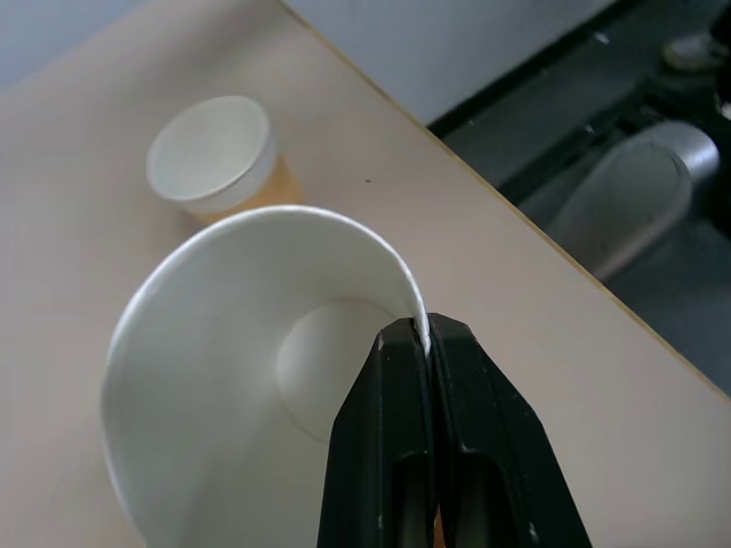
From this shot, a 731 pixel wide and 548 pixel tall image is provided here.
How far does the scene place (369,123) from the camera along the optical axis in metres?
0.310

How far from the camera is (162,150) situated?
230 millimetres

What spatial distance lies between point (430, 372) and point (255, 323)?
0.264 ft

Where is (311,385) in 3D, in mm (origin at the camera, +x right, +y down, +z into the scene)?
(-19, 38, 154)

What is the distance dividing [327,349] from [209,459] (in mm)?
52

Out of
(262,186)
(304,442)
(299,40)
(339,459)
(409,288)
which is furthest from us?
(299,40)

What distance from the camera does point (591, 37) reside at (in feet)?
3.407

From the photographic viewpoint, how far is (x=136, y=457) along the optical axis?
0.321 ft

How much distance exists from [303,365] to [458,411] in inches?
3.84

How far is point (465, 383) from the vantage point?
6.9cm

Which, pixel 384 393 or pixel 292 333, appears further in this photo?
pixel 292 333

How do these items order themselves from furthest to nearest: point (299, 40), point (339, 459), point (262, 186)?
point (299, 40), point (262, 186), point (339, 459)

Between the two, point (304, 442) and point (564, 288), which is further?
point (564, 288)

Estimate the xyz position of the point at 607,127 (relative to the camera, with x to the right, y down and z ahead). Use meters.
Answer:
(0.517, -0.319, 0.955)

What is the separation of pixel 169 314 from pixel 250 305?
0.095ft

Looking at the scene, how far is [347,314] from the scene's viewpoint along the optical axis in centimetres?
15.3

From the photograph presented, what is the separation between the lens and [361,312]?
15.2cm

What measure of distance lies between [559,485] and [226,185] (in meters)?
0.204

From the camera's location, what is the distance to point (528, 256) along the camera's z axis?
0.250m

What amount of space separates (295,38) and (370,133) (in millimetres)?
128

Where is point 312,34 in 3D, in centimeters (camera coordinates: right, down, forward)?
(-4.3, -19.6, 36.2)

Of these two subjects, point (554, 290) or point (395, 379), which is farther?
point (554, 290)

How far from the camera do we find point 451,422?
0.064m
